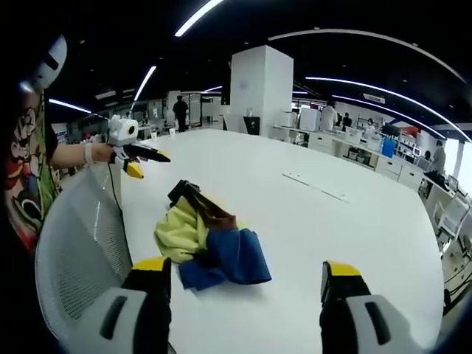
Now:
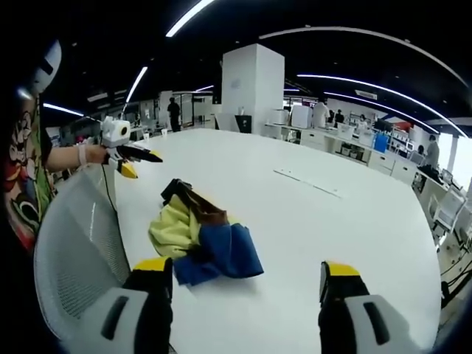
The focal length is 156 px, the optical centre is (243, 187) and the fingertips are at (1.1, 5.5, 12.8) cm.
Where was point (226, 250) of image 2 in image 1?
[234, 255]
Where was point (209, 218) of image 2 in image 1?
[218, 223]
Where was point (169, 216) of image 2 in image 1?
[175, 218]
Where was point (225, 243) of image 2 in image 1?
[233, 249]
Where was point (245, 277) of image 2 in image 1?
[252, 284]
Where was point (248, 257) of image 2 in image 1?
[256, 263]
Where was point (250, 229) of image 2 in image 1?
[258, 234]
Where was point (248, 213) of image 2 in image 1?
[256, 216]
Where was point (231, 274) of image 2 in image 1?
[238, 280]
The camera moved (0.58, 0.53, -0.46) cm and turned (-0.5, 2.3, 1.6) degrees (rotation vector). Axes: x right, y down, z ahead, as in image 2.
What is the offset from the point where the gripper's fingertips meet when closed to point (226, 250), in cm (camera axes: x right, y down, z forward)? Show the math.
Same point in image 1: (234, 255)
Lens distortion: small
Without the rotation = (234, 255) rotated by (0.5, -2.3, -1.6) degrees = (230, 254)
Shift in x = 230 - 226 = 4 px, too small to triangulate
Depth by eye ≈ 20.8 cm
Right of the camera ≈ -2.4 cm
Down from the camera ≈ 8.8 cm
From the fingertips = (right, down, depth) - fingertips = (-2.4, 8.8, 20.8) - (1.1, 5.5, 12.8) = (-3.5, 3.3, 8.0) cm
Between the fingers? no
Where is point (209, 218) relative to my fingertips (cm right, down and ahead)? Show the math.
Same point in image 1: (218, 223)
Lens distortion: small
Without the rotation = (218, 223) rotated by (0.5, -2.3, -1.6) degrees = (213, 223)
Shift in y = 223 - 218 = 5 px, too small to triangulate
Depth by eye ≈ 22.9 cm
Right of the camera ≈ -5.1 cm
Down from the camera ≈ 4.7 cm
From the fingertips = (right, down, depth) - fingertips = (-5.1, 4.7, 22.9) - (1.1, 5.5, 12.8) = (-6.2, -0.8, 10.1) cm
Between the fingers? no
